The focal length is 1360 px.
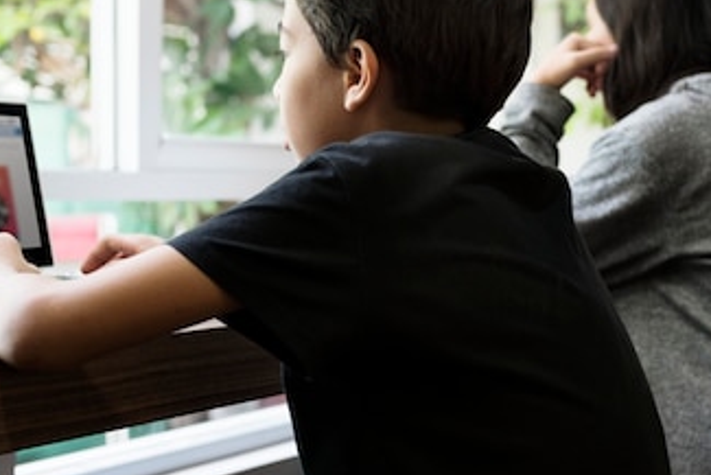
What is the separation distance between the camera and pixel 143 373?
1.04 metres

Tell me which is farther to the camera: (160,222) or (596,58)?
(160,222)

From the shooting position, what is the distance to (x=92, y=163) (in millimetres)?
2335

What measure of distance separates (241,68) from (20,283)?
1747 mm

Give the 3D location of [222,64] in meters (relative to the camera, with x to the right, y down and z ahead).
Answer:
(-0.26, -0.33, 2.65)

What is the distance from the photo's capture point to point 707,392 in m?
1.64

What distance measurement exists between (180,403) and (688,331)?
802 millimetres

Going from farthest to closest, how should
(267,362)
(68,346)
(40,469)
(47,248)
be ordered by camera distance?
1. (40,469)
2. (47,248)
3. (267,362)
4. (68,346)

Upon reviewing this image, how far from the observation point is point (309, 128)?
1.11m

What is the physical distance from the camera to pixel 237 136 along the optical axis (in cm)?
265

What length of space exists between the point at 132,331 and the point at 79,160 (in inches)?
56.8

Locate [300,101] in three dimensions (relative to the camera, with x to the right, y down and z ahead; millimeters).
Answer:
(-44, -109, 1101)

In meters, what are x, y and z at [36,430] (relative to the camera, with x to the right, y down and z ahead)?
(-0.22, 0.13, 0.95)

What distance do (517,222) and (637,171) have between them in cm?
73

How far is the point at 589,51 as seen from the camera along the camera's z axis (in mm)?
1855

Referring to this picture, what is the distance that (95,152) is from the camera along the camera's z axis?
7.68ft

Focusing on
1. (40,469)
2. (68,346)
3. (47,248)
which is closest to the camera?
(68,346)

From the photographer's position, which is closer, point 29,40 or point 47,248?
point 47,248

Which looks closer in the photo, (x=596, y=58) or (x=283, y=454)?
(x=596, y=58)

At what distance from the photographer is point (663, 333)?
1.67 m

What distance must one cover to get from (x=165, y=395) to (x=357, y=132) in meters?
0.26

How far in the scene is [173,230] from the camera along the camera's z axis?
2465 mm

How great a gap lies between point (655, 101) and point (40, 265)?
0.78m
